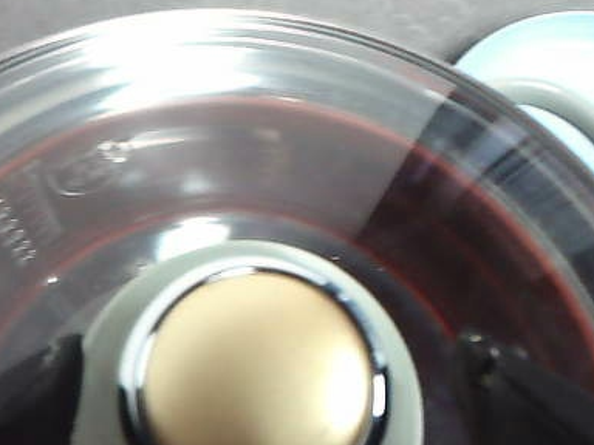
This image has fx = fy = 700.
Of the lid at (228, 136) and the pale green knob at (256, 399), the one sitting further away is the lid.
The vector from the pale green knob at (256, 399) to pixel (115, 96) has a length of 12 centimeters.
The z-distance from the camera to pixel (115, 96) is 21 centimeters.
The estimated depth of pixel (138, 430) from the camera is 11 centimeters.
